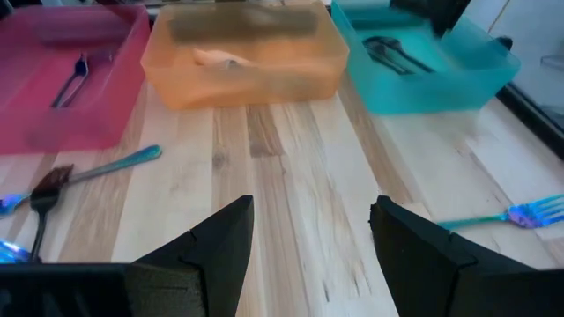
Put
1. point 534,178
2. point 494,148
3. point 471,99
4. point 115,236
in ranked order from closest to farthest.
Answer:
point 115,236, point 534,178, point 494,148, point 471,99

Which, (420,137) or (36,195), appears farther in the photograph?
(420,137)

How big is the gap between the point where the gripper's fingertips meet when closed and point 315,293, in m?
0.153

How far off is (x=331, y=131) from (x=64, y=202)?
0.300m

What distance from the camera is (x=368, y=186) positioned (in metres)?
0.304

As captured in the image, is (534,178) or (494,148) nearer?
(534,178)

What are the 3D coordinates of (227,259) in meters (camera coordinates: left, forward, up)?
(0.015, 0.075, -0.026)

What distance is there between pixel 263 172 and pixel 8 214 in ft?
0.823

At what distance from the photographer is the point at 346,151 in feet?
1.103

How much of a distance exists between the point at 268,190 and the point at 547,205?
28.0 centimetres

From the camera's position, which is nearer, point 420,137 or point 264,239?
point 264,239

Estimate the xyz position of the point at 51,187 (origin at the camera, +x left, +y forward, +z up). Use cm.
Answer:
(23.5, 28.4, -2.7)

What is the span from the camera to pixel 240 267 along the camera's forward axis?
0.285 feet

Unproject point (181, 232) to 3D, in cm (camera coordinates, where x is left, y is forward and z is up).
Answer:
(9.7, 26.6, -6.7)

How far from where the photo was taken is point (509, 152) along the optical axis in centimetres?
33.8

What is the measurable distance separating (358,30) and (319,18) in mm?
106

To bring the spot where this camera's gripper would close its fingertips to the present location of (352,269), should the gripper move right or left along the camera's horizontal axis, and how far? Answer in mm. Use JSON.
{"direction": "right", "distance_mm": 48}

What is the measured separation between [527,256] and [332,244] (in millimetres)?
175

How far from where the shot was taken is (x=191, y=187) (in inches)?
11.76

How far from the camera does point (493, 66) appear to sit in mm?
382

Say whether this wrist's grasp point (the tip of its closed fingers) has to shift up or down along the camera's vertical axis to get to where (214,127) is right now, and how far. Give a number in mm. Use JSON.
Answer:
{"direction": "up", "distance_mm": 60}

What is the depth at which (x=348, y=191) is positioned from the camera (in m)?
0.299

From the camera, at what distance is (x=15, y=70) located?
0.406 m

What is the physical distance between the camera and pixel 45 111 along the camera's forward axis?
0.277m

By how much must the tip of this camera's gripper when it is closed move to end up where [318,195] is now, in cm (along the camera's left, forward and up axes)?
(-2.4, 18.6, -1.8)

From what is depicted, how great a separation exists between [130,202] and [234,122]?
0.494ft

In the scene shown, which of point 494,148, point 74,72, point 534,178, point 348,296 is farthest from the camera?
point 74,72
